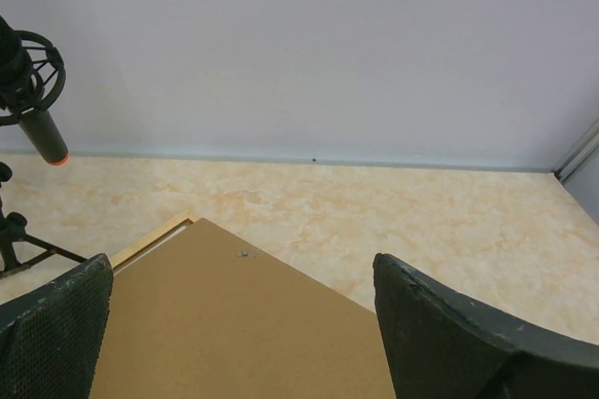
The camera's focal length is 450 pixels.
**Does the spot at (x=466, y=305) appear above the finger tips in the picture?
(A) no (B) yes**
(A)

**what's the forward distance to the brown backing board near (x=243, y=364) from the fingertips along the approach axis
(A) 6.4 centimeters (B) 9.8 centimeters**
(B)

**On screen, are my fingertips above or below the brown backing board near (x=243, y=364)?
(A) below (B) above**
(B)

